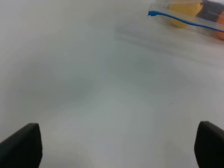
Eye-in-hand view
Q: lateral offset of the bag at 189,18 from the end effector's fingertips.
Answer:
Right: 6.5 in
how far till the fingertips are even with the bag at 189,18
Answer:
15.2 in
